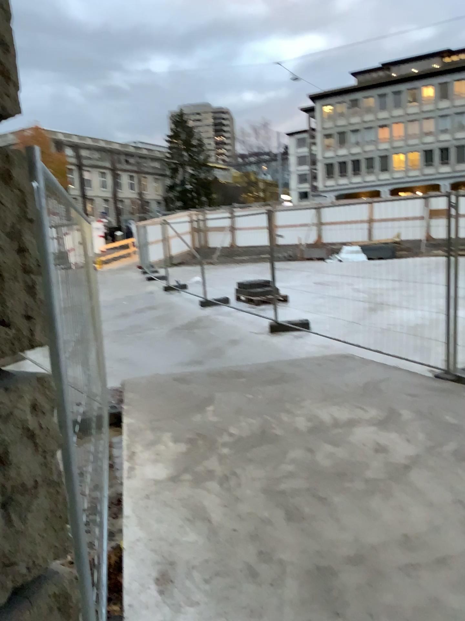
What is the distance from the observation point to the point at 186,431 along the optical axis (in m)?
4.07

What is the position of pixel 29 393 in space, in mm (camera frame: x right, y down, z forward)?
(-446, 197, 1133)

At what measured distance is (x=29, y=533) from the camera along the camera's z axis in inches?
45.7

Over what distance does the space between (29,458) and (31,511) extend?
0.43 ft

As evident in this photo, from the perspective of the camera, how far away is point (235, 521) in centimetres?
262

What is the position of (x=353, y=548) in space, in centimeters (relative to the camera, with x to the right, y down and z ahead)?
(56, 111, 235)

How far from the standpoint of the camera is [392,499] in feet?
9.09

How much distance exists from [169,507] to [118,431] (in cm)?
155

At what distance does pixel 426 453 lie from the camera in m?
3.34

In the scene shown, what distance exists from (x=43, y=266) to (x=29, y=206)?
18cm

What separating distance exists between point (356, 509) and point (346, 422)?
136 centimetres

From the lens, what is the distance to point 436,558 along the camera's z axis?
7.32ft

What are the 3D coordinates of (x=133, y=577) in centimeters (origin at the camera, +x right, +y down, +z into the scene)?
(-43, 119, 223)

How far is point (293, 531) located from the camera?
2.51 metres

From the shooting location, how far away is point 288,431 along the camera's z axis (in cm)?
390

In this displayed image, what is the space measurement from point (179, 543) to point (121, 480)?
3.13ft

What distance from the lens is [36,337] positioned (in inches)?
45.1
